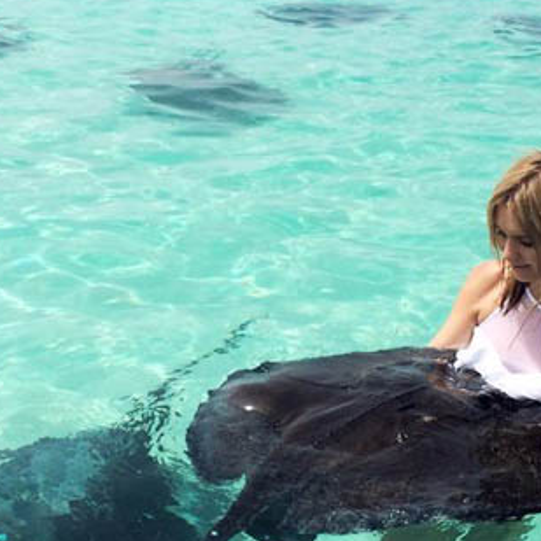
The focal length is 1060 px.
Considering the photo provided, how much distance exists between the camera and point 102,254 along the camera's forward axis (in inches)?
299

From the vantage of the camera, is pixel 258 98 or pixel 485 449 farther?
pixel 258 98

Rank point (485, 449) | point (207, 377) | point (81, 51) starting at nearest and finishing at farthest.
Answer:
point (485, 449)
point (207, 377)
point (81, 51)

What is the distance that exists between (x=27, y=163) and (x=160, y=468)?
214 inches

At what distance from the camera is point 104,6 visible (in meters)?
17.1

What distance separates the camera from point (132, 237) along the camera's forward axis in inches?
311

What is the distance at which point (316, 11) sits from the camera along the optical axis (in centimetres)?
1652

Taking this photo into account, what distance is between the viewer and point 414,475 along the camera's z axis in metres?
3.22

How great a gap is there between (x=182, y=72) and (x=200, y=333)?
6.40 m

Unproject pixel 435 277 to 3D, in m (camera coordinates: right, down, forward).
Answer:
(1.13, 0.05, 7.25)

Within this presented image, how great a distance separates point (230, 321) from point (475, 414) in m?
3.45

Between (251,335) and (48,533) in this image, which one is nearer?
(48,533)

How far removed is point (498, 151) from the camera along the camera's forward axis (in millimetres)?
9863

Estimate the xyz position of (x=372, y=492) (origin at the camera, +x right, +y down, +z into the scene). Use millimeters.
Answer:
(308, 673, 3194)

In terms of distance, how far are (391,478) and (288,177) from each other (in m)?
6.05

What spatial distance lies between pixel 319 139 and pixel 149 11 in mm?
7493

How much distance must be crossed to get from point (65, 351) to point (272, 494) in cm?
331

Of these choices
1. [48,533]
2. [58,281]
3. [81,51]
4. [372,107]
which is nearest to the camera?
[48,533]

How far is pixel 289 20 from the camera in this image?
1579 centimetres

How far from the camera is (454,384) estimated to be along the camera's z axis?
3.57 metres

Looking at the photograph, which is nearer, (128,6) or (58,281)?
(58,281)

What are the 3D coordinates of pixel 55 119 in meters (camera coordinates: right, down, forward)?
(-2.14, -1.50, 10.64)

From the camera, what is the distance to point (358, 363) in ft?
12.6
